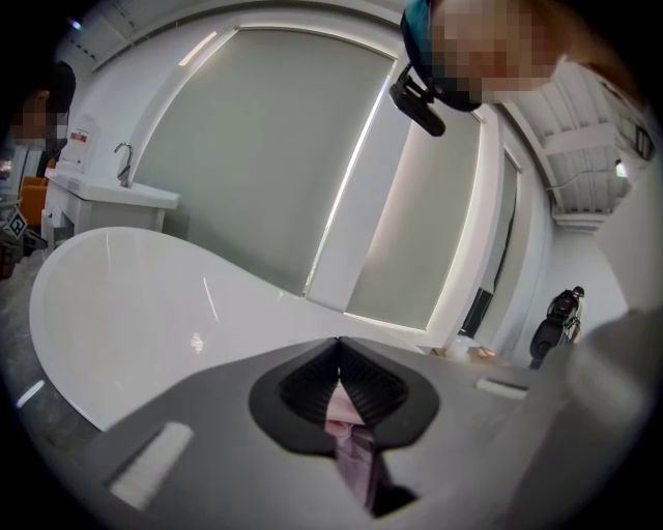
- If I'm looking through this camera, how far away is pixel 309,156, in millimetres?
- It's about 738 mm away.
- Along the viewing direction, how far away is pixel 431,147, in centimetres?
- Depth: 81.9 cm.
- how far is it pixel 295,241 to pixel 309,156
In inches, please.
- I get 18.1 in.
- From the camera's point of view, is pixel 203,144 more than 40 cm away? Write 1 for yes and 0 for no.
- 1
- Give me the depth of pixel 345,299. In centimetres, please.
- Depth: 75.6 cm.
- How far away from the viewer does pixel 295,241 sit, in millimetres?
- Its depth is about 807 mm.
